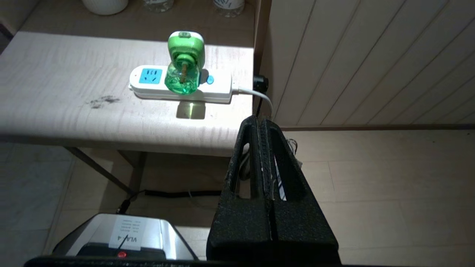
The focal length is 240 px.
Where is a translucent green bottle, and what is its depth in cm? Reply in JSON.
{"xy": [185, 41], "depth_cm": 32.1}
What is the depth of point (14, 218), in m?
1.007
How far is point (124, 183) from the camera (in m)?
1.073
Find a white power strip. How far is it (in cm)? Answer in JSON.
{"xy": [147, 85], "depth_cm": 38.1}
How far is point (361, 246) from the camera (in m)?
1.062
